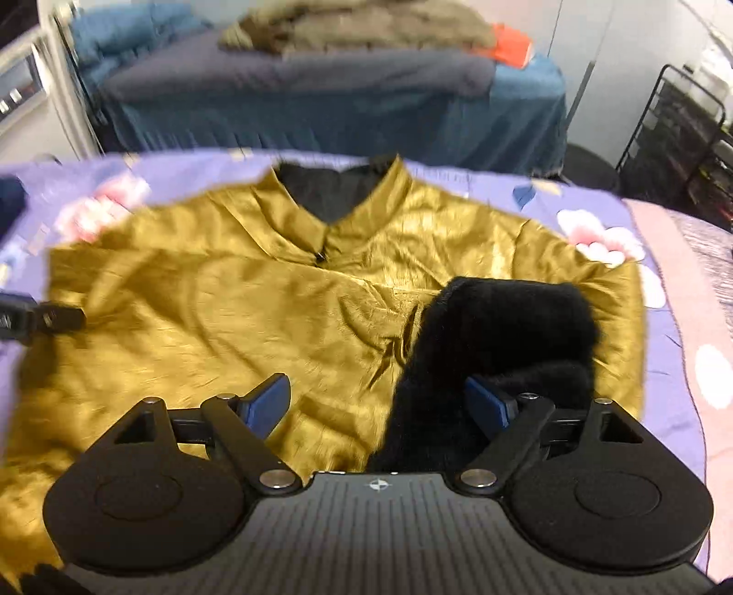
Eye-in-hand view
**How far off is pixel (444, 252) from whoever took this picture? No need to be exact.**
It's about 28 centimeters away.

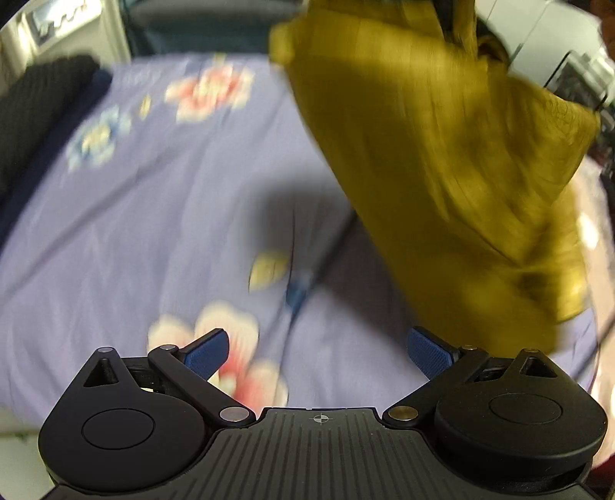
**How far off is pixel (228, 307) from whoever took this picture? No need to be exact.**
It's about 27 centimeters away.

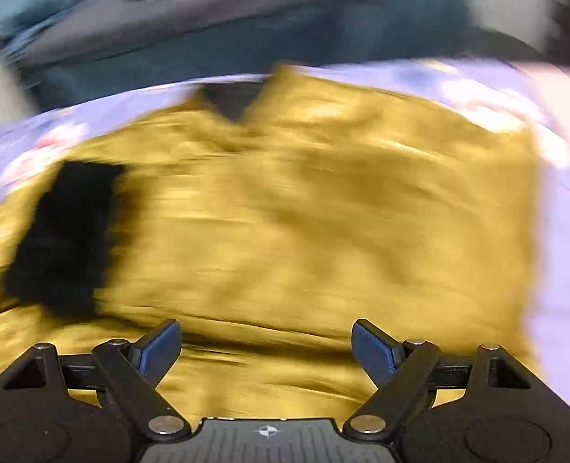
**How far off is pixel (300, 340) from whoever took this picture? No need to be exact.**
It's about 20 centimeters away.

